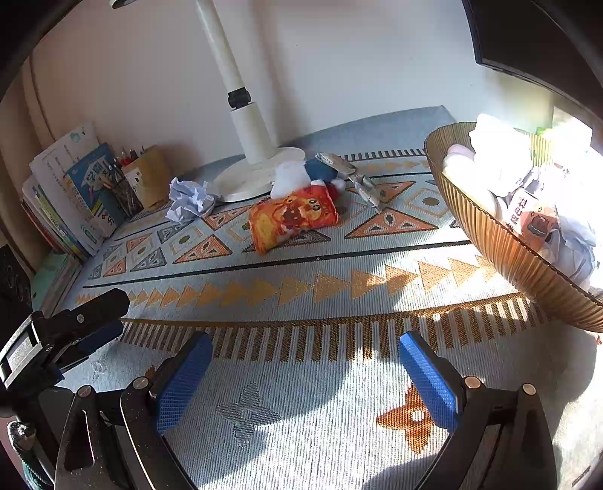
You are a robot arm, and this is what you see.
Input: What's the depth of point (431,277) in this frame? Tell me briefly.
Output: Estimated at 5.9 inches.
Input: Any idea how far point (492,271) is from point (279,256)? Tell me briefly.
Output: 7.1 inches or so.
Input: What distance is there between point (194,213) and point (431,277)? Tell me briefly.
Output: Roughly 11.1 inches.
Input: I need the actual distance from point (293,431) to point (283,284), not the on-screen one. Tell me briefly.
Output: Approximately 4.3 inches.
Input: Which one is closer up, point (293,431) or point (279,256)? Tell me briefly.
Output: Point (293,431).
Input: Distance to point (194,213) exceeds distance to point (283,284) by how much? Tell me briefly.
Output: Looks like 3.9 inches.
